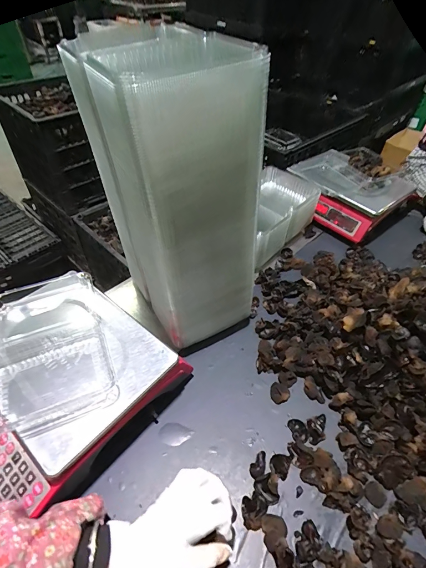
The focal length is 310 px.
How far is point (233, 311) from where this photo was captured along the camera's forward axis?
0.598 meters

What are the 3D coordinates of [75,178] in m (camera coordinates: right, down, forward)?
(-0.447, -0.342, 1.022)

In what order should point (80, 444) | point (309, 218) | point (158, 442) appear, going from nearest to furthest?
point (80, 444)
point (158, 442)
point (309, 218)

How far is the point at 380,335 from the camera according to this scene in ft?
1.690

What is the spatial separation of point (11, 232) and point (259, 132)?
52.03 inches

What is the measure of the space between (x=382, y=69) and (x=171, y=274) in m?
1.794

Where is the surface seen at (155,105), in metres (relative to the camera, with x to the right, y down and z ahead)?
(-0.056, -0.175, 0.307)

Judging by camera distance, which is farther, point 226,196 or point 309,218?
point 309,218

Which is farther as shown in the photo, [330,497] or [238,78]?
[330,497]

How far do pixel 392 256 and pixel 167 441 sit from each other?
0.755m

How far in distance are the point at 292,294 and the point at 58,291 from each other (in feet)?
1.579

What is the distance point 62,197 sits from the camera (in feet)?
3.606

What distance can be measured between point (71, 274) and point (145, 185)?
0.327 meters

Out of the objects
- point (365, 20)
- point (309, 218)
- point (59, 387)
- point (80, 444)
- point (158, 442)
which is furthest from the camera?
point (365, 20)

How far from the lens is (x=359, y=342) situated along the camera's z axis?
533mm

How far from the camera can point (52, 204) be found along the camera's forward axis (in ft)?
3.718

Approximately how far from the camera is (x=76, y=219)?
1.027 meters

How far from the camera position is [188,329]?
1.881ft

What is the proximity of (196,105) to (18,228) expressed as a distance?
130.7cm

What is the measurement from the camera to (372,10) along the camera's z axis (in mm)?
1428

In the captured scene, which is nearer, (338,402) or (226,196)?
(226,196)

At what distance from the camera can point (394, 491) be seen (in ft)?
1.514

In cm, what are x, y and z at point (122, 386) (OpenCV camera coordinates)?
(-13.1, 14.9, 45.3)
